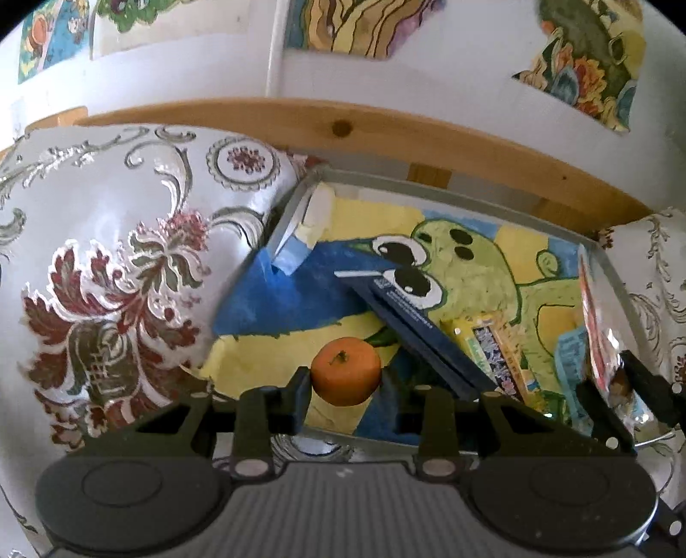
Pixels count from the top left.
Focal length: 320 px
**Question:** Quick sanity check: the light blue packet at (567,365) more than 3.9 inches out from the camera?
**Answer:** yes

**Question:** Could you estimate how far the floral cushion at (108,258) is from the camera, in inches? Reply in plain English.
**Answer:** Looks like 6.8 inches.

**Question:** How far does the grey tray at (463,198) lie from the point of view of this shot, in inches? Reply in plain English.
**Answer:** The camera is 12.4 inches from the grey tray at (463,198).

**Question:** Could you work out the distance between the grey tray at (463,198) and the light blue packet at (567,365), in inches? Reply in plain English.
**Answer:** Looks like 7.9 inches.

